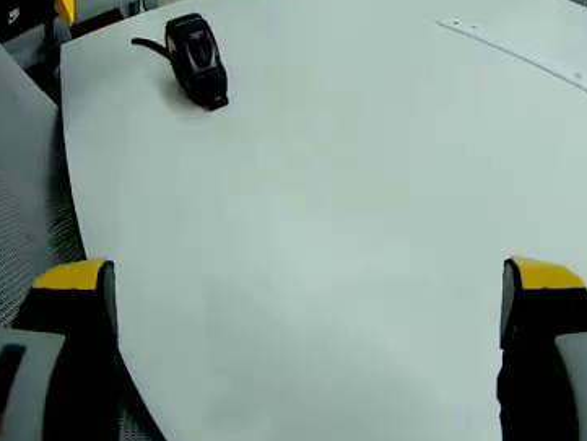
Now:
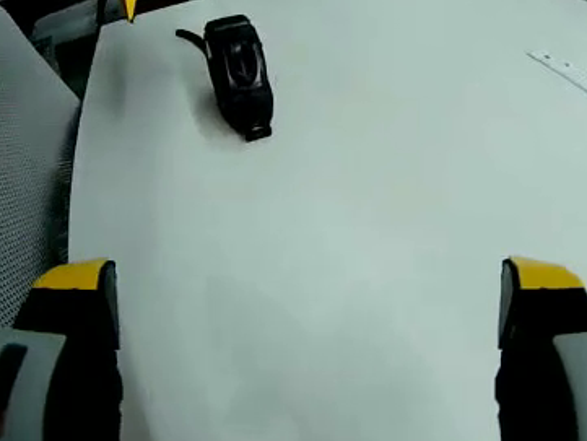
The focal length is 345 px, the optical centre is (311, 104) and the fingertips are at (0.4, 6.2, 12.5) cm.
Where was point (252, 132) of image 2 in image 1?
[213, 103]
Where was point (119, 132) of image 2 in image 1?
[101, 125]
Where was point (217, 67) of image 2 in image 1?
[179, 56]
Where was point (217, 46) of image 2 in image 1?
[178, 39]
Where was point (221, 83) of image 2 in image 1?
[185, 68]
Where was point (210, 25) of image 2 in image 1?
[170, 23]
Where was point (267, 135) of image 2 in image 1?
[225, 105]
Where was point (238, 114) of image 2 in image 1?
[201, 90]
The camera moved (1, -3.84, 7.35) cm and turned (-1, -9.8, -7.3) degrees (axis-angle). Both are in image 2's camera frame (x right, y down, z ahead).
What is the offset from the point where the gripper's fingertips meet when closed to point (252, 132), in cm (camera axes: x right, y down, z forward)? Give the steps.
Same point in image 1: (213, 103)
Lens distortion: small
With the camera's turn undone = (213, 103) rotated by (1, 9.8, 7.3) degrees = (275, 89)
Parallax in y = 89 - 132 = -43 px
Pixels from centre = 89 - 104 = -15 px
Depth = (focal length · move down - pixels from centre · move ahead) / parallax = (345 · (-3.84) - (-15) · 7.35) / (-43) = (-1324.8 - (-110.25)) / (-43) = -1214.55 / (-43) = 28.2 cm
Right of the camera = (x - centre x) · depth / focal length = (252 - 311) · 28.2 / 345 = -4.8 cm
Down from the camera = (y - centre y) · depth / focal length = (132 - 104) · 28.2 / 345 = 2.3 cm
Offset = (right, down, depth) - fingertips = (-4.8, 2.3, 28.2) - (0.4, 6.2, 12.5) = (-5.2, -3.9, 15.7) cm
Between the fingers? no
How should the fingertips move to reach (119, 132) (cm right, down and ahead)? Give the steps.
Same point in image 1: (101, 125)
Lens distortion: too large to triangulate
Depth by eye ≈ 30.0 cm
Right of the camera ≈ -18.8 cm
Down from the camera ≈ 2.8 cm
Offset = (right, down, depth) - fingertips = (-18.8, 2.8, 30.0) - (0.4, 6.2, 12.5) = (-19.2, -3.4, 17.5) cm
Between the fingers? no
